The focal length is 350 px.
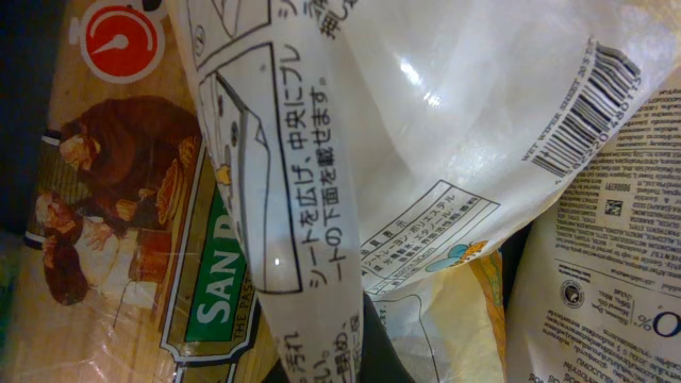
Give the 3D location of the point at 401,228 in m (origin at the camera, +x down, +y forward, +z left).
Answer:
(0.009, 0.083, -0.015)

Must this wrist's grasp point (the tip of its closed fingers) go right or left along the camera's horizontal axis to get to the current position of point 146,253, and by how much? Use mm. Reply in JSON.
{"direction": "left", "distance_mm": 50}

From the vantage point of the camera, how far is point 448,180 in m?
0.078

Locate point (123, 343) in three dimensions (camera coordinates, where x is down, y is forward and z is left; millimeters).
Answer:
(40, 91, 58)

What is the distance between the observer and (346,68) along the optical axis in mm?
64

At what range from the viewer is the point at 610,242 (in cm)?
9.2

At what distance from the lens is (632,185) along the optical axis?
0.089 meters

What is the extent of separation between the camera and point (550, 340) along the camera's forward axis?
0.107 metres

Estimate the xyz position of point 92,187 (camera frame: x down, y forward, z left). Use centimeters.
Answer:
(-0.1, 8.8, 6.4)

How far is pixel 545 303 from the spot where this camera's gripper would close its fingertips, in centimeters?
6.8

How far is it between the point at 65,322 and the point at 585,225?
0.146m

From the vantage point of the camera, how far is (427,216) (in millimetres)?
83

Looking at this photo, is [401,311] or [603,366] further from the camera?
[401,311]

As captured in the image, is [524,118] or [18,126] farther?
[18,126]

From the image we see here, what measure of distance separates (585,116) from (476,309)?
0.071 meters

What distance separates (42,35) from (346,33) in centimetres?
10.5

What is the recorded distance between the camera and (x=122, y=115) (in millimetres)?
86

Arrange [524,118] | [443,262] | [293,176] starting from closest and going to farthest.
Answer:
[293,176] < [524,118] < [443,262]

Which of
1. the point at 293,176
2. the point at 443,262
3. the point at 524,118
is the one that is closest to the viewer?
the point at 293,176

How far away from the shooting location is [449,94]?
0.072 m

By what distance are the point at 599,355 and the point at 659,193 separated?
1.79 inches

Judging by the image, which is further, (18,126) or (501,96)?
(18,126)

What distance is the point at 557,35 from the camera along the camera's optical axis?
7.5 cm

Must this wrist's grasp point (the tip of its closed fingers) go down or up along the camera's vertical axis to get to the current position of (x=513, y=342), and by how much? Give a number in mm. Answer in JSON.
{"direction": "down", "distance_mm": 20}

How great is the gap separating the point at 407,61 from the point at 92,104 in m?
0.078

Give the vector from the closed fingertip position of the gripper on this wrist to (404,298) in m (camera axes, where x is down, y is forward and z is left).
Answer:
(0.001, 0.018, -0.022)

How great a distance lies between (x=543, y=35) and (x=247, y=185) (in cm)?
7.0
